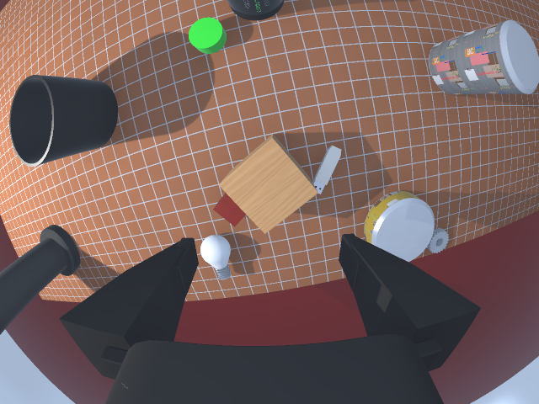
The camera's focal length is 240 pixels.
In the wrist view, the vertical jog that puts the tool tip in line with the bulb at (217, 254) is 7.1 cm down.
In the gripper's frame, the cube at (269, 184) sits relative to its pointing line, up or down, at 1.5 cm up.
Relative to the gripper's fingertips, the USB stick at (327, 167) is positioned 6.3 cm right, 1.7 cm up and 12.8 cm forward.
For the fingertips to be even with the cube at (269, 184), the arm must advance 7.7 cm.
The gripper's remaining advance to be level with the cylinder at (207, 35) is 12.3 cm.
Along its own axes, the gripper should go toward the mug at (72, 118) by 18.0 cm left and 8.7 cm up.
The horizontal offset in the image from the tool tip to the bulb at (217, 254) is 5.4 cm left.
Along the tool axis, the bulb at (217, 254) sits beyond the tool tip by 10.3 cm.
